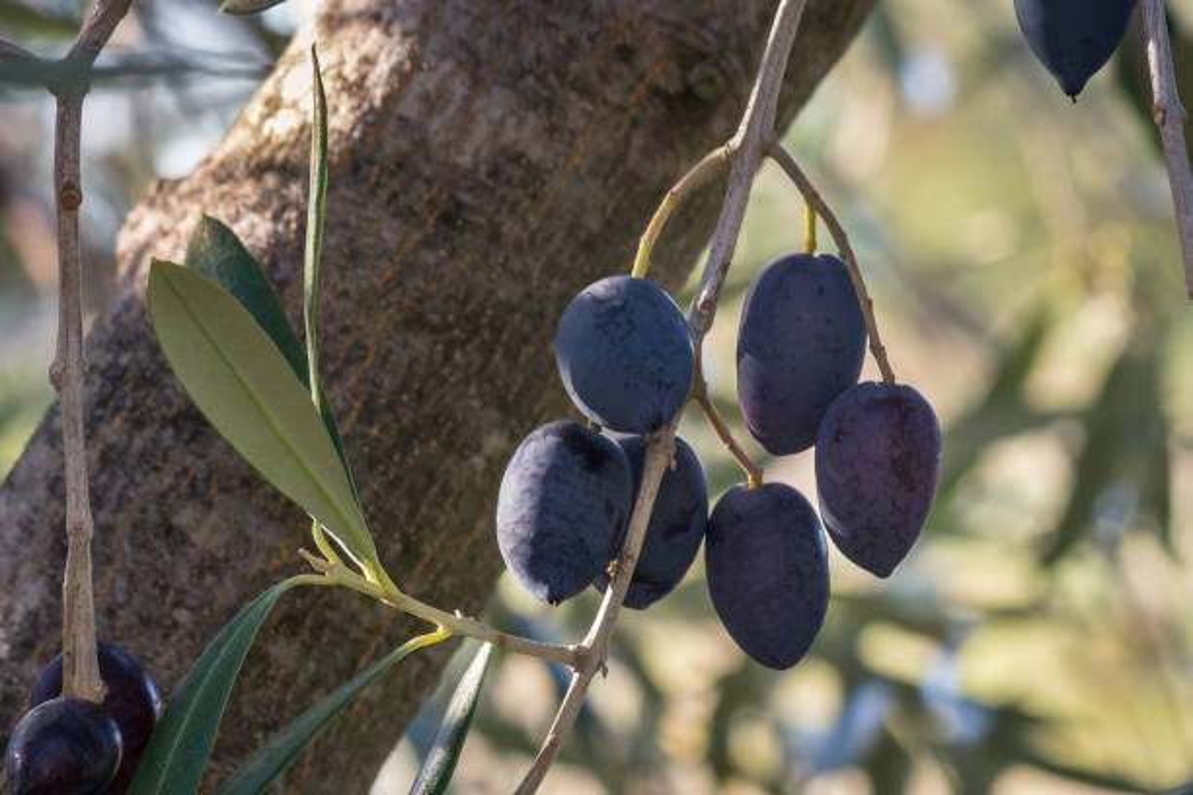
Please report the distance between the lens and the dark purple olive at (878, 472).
25.8 centimeters
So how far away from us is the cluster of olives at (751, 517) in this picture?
26.2 centimeters
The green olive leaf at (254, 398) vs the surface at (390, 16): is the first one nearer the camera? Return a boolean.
true
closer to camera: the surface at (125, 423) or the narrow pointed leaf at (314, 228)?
the narrow pointed leaf at (314, 228)
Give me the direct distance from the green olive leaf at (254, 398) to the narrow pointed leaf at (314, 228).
2.8 centimeters
